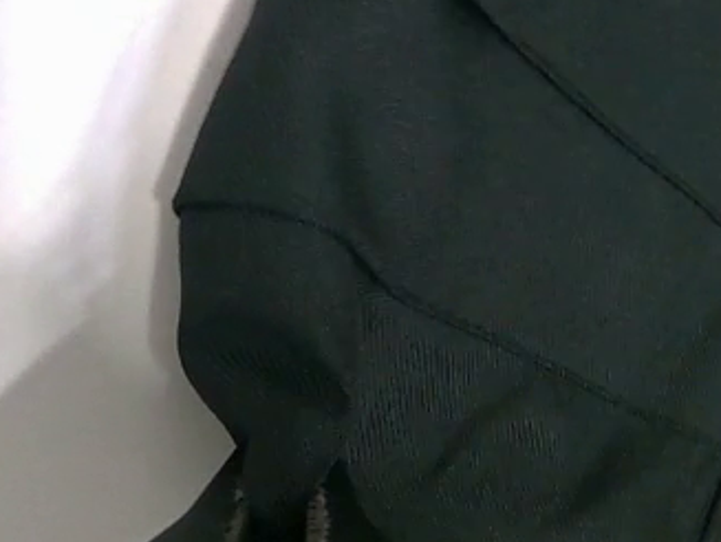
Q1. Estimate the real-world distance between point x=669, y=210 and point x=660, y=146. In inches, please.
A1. ~0.6 inches.

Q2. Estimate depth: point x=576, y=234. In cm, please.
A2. ~18.1 centimetres.

